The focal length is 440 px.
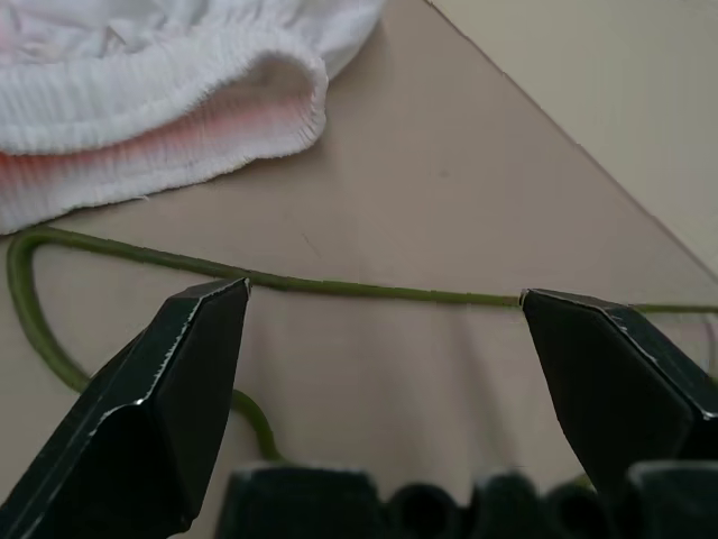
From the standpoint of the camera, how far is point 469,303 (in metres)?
0.17

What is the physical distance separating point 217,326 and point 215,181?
0.280 feet

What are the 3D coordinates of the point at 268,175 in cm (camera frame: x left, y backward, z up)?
(3.0, -15.9, 3.3)

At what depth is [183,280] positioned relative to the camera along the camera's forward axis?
0.14 metres

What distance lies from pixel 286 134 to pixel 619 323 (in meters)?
0.12

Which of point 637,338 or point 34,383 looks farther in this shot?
point 34,383

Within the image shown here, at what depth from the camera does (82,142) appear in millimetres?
130

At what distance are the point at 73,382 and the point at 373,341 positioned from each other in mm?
87

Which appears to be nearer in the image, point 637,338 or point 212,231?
point 637,338

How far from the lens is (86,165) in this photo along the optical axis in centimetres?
13.1

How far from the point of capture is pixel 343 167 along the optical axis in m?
0.17

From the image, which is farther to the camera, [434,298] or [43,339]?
[434,298]

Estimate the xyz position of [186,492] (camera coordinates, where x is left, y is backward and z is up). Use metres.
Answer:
(0.024, -0.064, -0.033)

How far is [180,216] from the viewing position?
0.14 meters

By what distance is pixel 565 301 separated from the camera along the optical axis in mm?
84

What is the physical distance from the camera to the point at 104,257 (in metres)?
0.13

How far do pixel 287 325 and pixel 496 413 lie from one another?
0.08 m

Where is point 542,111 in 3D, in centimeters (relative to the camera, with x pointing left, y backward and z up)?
(-10.5, -24.2, 8.6)

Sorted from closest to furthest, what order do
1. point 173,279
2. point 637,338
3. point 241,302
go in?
point 637,338
point 241,302
point 173,279

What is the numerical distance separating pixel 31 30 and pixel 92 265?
7.4 cm

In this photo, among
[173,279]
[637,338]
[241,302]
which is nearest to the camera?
[637,338]

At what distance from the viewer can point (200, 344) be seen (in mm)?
70

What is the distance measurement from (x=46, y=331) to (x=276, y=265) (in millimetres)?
67
